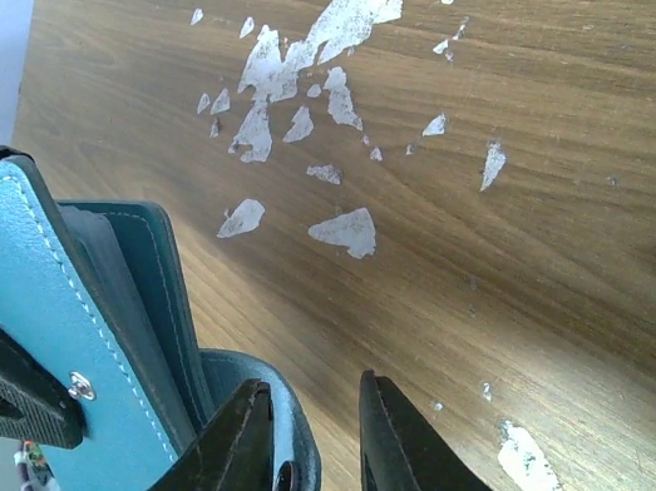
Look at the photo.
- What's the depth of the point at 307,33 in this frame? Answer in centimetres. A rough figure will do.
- 20 cm
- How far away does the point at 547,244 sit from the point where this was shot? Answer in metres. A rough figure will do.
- 0.13 m
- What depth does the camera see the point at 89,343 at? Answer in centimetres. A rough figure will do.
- 10 cm
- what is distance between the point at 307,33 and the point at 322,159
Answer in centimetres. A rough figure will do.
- 6 cm
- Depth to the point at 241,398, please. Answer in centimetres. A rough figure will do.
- 8 cm
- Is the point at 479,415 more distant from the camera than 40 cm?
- No
